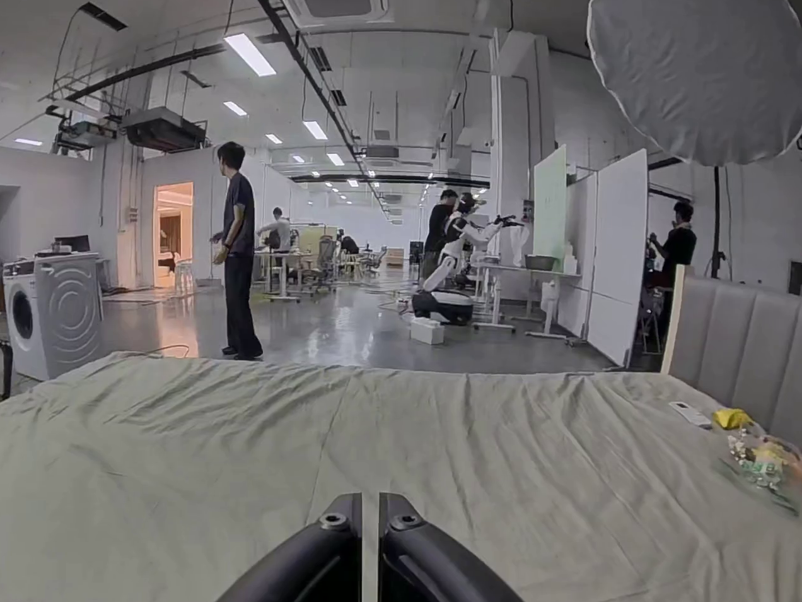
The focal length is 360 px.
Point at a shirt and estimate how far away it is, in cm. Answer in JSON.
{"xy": [442, 212], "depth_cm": 406.2}
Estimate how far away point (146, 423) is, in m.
0.626
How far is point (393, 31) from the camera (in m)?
4.818
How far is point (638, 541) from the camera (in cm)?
34.2
